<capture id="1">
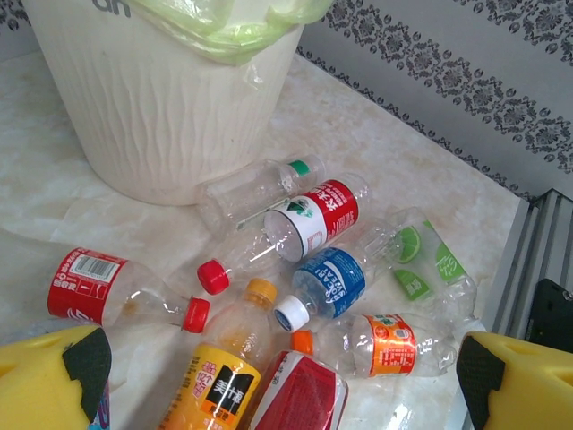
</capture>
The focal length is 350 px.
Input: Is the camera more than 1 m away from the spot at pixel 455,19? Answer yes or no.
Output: No
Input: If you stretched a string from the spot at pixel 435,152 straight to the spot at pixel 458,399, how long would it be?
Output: 0.381 m
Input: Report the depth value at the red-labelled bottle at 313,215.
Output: 0.372 m
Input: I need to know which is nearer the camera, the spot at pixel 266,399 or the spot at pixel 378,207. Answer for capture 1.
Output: The spot at pixel 266,399
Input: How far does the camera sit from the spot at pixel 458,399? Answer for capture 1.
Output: 0.361 m
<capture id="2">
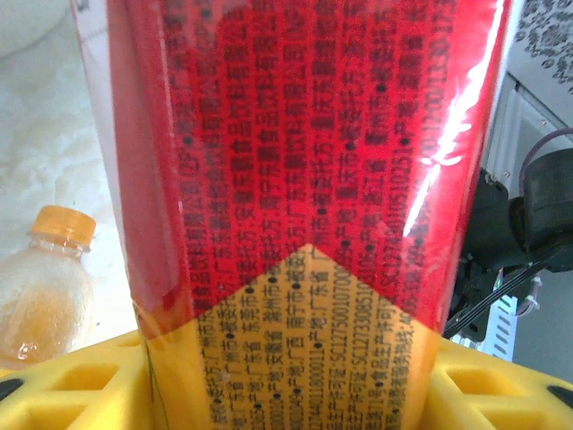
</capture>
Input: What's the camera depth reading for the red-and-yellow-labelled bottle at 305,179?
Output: 0.050 m
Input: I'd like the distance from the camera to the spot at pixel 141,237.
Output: 0.056 m
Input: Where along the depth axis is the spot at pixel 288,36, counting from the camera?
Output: 0.045 m
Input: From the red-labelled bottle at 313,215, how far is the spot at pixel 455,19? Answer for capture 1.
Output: 0.426 m
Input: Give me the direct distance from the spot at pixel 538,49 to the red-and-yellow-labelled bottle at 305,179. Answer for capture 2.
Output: 0.596 m
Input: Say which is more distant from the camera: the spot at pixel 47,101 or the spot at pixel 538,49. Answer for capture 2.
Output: The spot at pixel 538,49
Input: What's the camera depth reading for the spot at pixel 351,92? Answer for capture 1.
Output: 0.629 m
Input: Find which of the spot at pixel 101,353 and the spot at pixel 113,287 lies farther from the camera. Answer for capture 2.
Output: The spot at pixel 113,287
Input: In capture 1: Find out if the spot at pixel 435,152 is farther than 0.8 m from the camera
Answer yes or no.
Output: No
